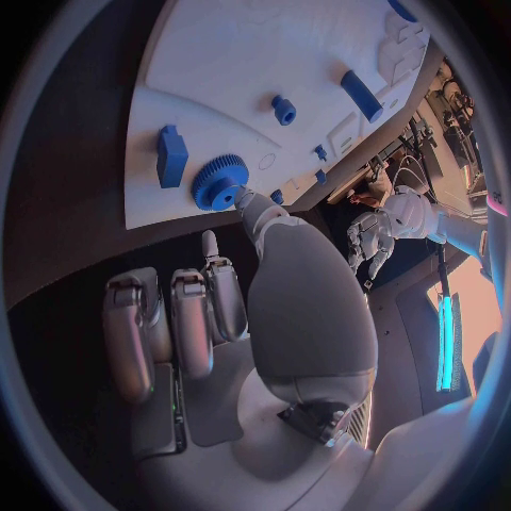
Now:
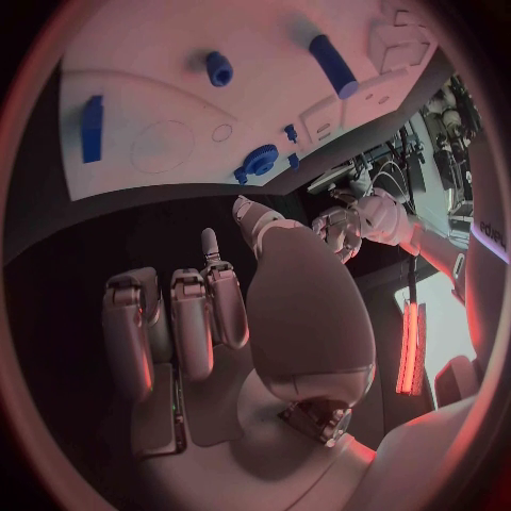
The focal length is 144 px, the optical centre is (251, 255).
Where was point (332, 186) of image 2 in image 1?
[351, 192]
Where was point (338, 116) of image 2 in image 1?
[357, 128]
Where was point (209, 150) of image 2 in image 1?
[254, 178]
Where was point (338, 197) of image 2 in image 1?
[359, 202]
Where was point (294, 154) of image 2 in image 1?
[320, 170]
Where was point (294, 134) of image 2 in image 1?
[323, 153]
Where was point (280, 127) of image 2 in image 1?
[311, 148]
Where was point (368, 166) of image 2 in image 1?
[384, 164]
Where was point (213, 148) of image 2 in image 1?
[258, 175]
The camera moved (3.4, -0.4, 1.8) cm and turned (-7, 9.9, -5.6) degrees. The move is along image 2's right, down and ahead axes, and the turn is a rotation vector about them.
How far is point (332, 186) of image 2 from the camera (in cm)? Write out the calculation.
Match in image 1: (351, 192)
Lens distortion: too large to triangulate
Depth by eye ≈ 182.8 cm
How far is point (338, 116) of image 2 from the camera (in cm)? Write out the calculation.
Match in image 1: (357, 128)
Lens distortion: too large to triangulate
Depth by eye ≈ 15.9 cm
